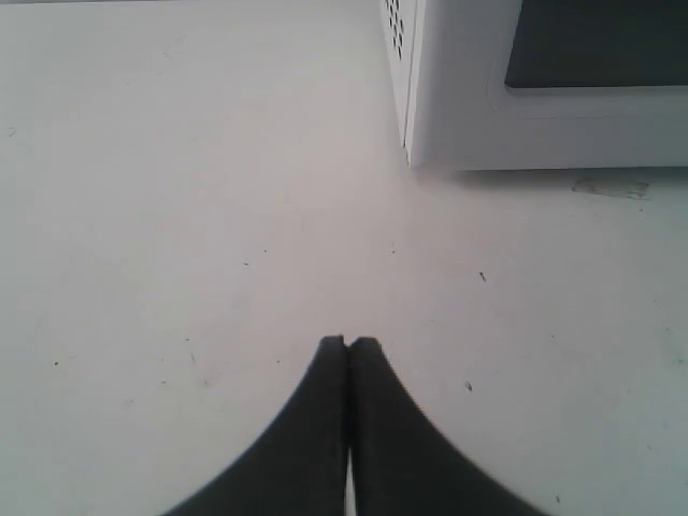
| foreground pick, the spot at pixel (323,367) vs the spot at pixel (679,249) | the spot at pixel (323,367) |
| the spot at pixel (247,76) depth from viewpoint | 49.9 centimeters |
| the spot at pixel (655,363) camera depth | 26.6 centimeters |
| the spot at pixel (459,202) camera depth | 36.2 centimeters |
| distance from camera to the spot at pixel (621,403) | 24.9 centimeters |
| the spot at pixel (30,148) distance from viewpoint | 40.3 centimeters |
